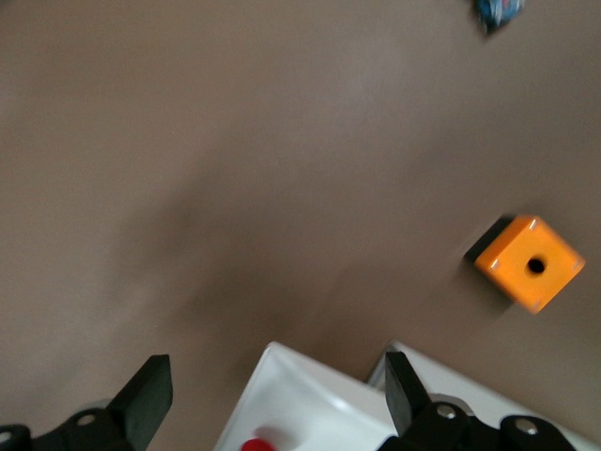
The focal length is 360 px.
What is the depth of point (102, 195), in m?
0.449
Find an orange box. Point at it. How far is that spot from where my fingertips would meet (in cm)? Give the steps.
Where the fingertips would meet: at (278, 359), depth ≈ 16.4 cm
Orange box: at (520, 254), depth ≈ 39.2 cm
Ahead = object depth − fingertip depth = 39.2 − 16.4 = 22.8 cm
Right of the fingertips ≈ 24.8 cm
Down from the fingertips ≈ -3.0 cm
Straight-line distance = √(ahead² + right² + down²) = √(22.8² + 24.8² + (-3.0)²) = 33.8 cm
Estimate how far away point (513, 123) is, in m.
0.436
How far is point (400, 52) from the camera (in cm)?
42.8
